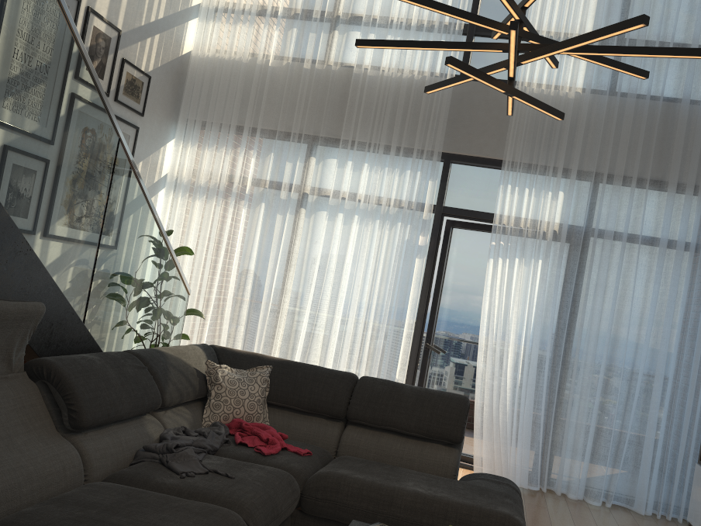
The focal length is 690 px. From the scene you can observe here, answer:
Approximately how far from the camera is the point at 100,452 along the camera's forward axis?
2.68m

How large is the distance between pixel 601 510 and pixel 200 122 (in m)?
4.41

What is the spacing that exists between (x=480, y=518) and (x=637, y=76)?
6.16 ft

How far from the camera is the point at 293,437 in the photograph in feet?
12.3

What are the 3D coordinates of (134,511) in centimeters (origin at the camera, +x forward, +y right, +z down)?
(222, -70, 80)

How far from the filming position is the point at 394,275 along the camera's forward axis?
5.46 metres

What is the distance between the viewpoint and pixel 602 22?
5365mm

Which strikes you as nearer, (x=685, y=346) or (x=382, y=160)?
(x=685, y=346)

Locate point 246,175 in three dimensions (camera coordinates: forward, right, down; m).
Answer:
(5.90, -0.89, -0.75)

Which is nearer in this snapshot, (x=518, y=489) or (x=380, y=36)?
(x=518, y=489)

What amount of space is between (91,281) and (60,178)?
1.82 feet

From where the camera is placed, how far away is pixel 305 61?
18.9 ft

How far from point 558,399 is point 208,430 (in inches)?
116

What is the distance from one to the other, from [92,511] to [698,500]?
3862mm

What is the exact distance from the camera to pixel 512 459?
4998 millimetres

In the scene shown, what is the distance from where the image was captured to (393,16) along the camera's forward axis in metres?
5.78

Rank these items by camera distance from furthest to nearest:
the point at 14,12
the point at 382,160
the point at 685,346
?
1. the point at 382,160
2. the point at 685,346
3. the point at 14,12

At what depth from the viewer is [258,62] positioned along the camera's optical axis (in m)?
5.82

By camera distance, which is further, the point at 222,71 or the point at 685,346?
the point at 222,71

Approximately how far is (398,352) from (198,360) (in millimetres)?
2130

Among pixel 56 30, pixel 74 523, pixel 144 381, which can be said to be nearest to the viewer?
pixel 74 523

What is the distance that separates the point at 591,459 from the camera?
201 inches

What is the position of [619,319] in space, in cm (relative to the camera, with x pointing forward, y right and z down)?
(510, 201, 42)
